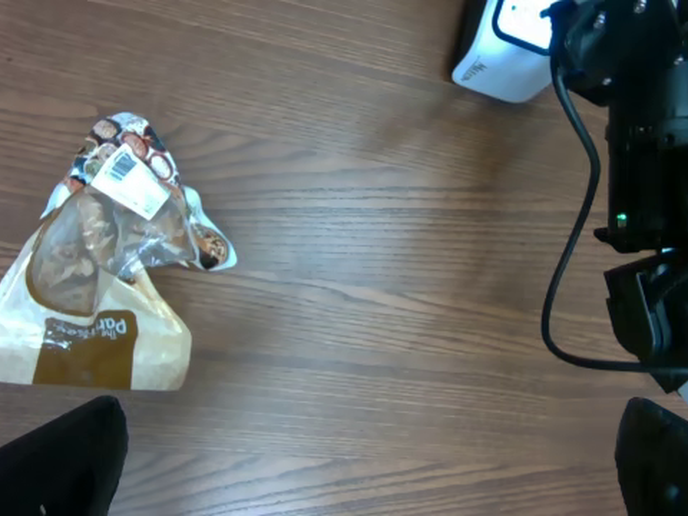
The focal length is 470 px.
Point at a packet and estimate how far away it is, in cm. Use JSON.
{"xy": [78, 324], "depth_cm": 34.4}
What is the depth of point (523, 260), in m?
0.49
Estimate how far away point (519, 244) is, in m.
0.49
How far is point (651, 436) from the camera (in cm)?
8.2
